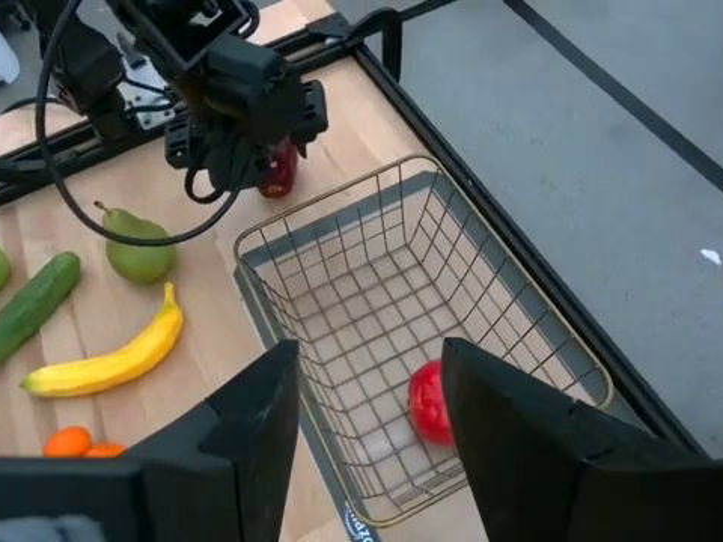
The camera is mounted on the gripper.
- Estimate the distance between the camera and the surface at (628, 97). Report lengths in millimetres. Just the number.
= 1823
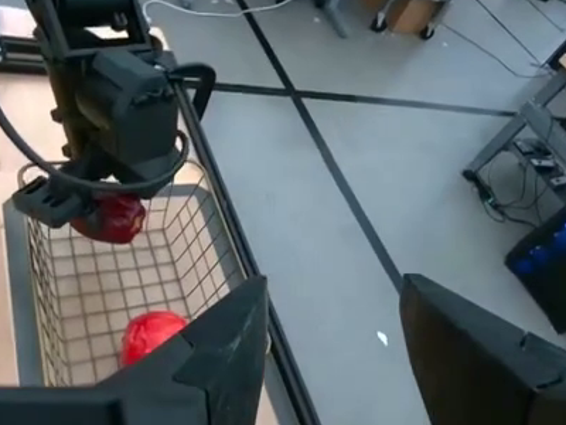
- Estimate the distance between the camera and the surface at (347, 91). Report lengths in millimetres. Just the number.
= 2871
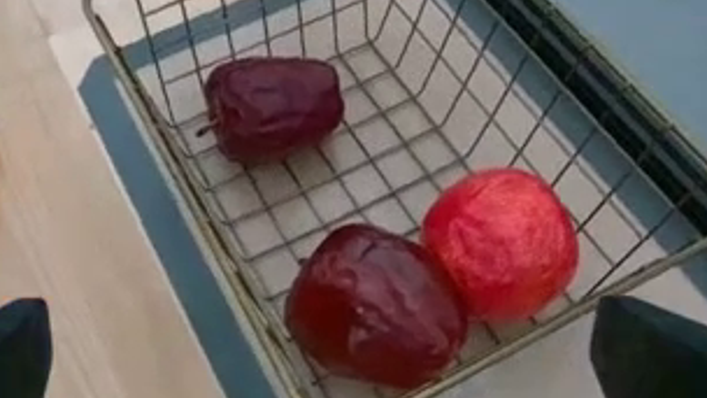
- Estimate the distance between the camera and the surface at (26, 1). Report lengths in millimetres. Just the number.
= 551
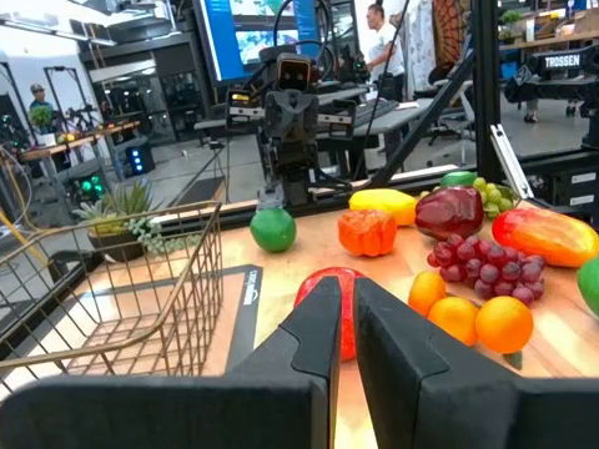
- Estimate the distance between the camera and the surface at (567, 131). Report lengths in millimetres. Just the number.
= 3848
